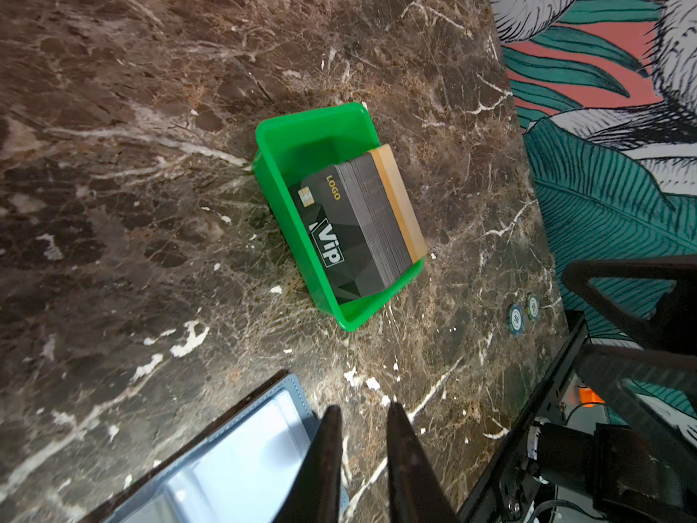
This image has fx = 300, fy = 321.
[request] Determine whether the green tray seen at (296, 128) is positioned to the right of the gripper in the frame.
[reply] no
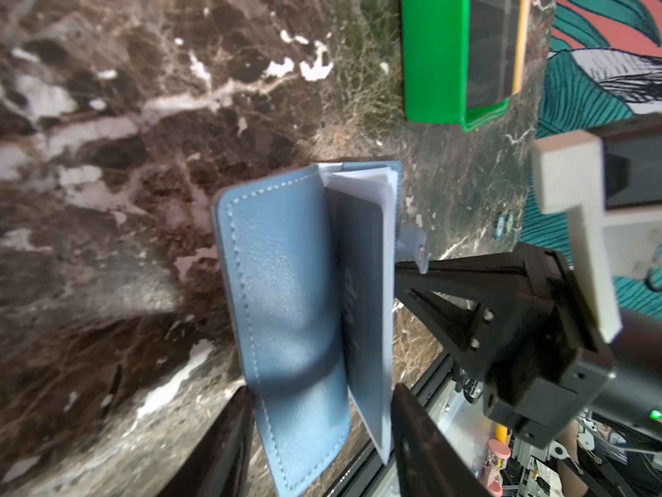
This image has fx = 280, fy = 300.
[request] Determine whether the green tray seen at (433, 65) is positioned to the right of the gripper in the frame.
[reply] yes
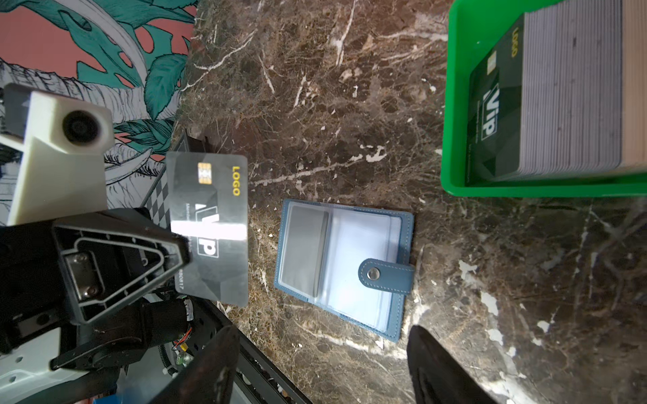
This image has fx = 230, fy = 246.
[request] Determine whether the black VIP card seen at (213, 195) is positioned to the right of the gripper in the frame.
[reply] no
